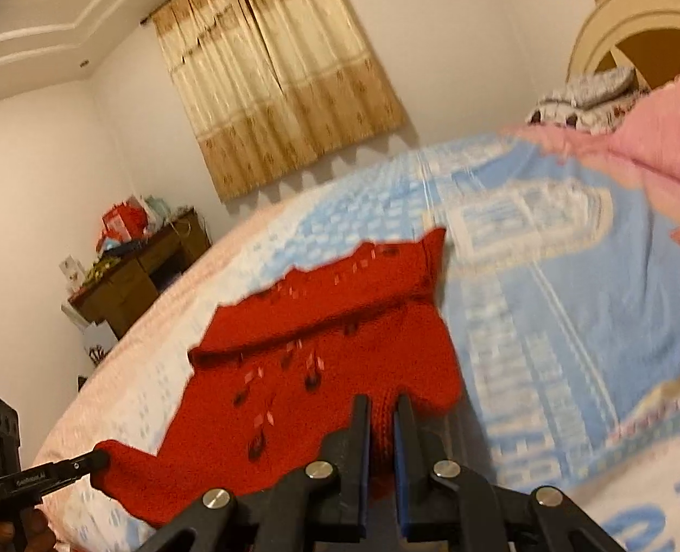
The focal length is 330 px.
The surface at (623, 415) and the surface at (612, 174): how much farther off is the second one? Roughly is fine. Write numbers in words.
Thirty centimetres
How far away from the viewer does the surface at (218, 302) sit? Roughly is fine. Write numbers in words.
Seventy-one centimetres
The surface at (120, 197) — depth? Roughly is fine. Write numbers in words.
Two hundred forty-five centimetres
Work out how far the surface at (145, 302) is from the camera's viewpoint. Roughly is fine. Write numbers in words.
One hundred ninety-four centimetres
